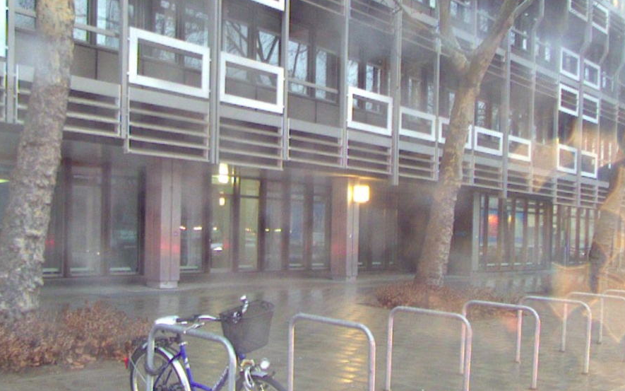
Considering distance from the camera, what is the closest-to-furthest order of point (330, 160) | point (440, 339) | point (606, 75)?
point (440, 339), point (330, 160), point (606, 75)

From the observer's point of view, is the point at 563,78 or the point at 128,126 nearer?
the point at 128,126

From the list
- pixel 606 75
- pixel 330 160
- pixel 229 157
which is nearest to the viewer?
pixel 229 157

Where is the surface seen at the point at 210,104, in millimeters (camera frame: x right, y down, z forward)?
(-2342, -1979, 15902)

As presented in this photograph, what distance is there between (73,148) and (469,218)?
16736 mm

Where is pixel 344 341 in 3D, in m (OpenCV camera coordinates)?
(0.43, 1.98, 9.97)

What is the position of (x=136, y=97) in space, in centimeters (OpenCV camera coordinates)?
(-365, -197, 1434)

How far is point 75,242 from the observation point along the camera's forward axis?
1907 cm

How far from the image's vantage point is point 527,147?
3156cm

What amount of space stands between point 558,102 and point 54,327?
27951 mm

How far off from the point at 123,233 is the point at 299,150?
6946mm

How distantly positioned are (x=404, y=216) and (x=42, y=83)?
74.6ft

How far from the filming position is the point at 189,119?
1535 centimetres

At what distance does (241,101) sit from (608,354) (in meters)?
9.63

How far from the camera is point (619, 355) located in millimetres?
10286

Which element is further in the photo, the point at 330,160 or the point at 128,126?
the point at 330,160

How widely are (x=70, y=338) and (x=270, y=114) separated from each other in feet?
34.4

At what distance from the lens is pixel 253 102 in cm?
1702

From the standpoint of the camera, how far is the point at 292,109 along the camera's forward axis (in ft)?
64.9

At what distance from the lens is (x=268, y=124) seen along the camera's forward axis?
18278 mm

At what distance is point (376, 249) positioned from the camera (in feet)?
101

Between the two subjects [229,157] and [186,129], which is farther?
[229,157]

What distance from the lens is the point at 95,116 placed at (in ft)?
44.0
